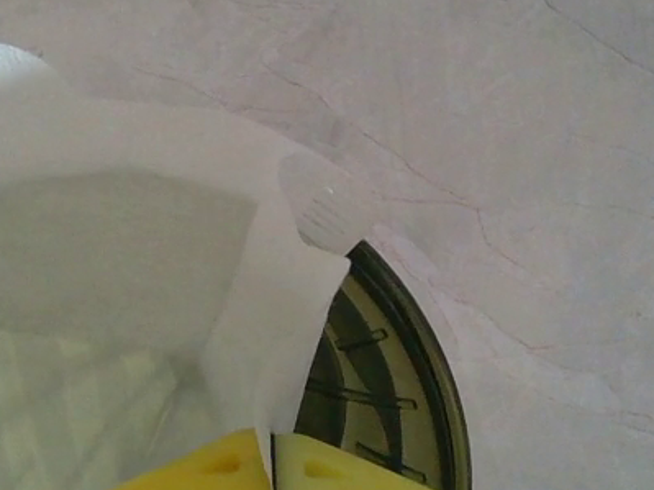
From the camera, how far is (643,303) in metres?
0.276

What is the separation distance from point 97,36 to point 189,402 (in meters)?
0.158

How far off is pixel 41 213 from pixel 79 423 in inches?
3.68

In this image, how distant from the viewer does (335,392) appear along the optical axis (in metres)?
0.229

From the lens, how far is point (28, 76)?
0.253 m

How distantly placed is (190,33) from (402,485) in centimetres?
22.0

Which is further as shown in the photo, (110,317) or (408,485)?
(110,317)

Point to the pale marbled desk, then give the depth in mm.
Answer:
(566, 76), 262 mm

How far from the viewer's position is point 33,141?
0.256 m

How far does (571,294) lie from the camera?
0.274m

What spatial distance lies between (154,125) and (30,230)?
0.232ft

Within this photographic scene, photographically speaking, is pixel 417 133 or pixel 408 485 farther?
pixel 417 133

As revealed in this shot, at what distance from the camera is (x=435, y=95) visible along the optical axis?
0.261m

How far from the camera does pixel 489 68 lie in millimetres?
260

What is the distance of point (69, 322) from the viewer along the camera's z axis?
0.272 meters

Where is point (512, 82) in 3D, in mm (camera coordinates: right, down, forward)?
(73, -65, 261)

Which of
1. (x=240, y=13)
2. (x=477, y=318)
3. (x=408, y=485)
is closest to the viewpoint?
(x=408, y=485)

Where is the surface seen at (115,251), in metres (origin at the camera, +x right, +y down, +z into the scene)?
(-0.089, 0.003, 0.265)
